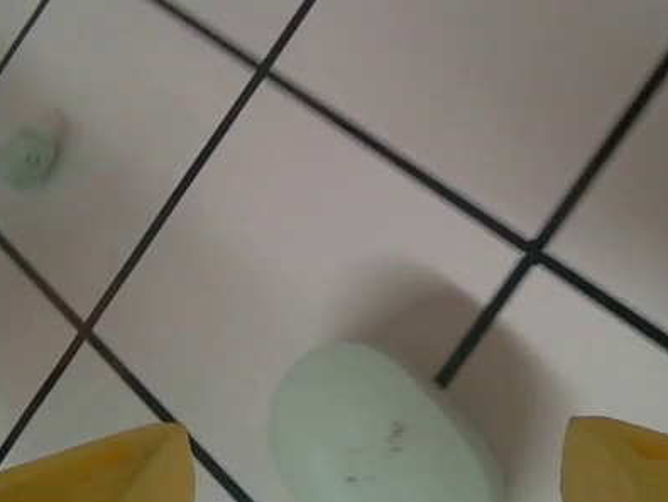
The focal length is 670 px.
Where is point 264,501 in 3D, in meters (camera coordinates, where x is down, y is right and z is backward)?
(0.067, -0.018, -0.185)

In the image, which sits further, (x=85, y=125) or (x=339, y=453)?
(x=85, y=125)

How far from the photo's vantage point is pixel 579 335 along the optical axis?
15.9 centimetres

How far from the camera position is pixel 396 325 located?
17.7 cm

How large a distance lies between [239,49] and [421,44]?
60 mm

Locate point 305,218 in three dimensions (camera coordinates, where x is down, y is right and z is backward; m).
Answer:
(-0.009, -0.008, -0.192)

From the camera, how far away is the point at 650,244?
0.16 meters

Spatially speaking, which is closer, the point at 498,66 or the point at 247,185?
the point at 498,66

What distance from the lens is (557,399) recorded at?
15.9 cm

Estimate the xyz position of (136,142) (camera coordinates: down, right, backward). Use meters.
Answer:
(-0.036, -0.065, -0.220)

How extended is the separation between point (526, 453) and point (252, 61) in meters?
0.14

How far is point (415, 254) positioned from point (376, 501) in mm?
63

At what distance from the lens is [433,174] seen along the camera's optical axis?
0.18m

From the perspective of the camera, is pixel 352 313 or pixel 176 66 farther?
pixel 176 66

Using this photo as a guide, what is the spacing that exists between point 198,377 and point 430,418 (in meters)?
0.08

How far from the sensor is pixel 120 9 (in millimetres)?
232

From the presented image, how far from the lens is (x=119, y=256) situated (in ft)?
0.71

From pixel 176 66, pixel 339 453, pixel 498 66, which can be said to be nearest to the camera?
pixel 339 453

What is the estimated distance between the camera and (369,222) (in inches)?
7.26

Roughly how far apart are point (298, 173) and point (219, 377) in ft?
0.21

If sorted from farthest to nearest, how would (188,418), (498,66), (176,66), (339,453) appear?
(176,66) → (188,418) → (498,66) → (339,453)

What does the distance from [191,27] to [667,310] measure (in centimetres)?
16.6

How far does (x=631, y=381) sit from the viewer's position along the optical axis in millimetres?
154
